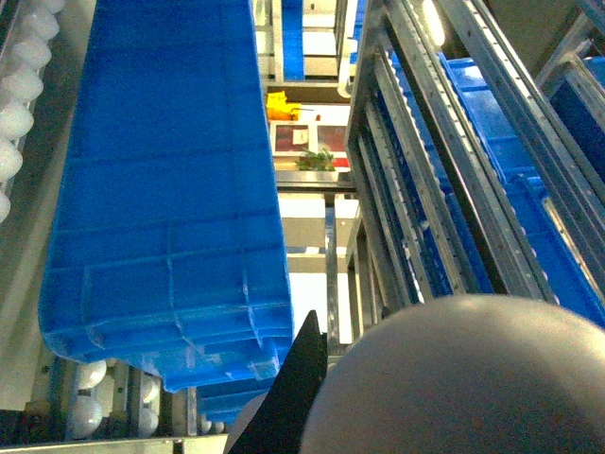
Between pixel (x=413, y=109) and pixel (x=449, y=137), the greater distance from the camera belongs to pixel (x=413, y=109).
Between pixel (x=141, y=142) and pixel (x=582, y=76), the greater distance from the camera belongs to pixel (x=582, y=76).
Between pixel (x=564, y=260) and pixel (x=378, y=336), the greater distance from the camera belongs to pixel (x=564, y=260).
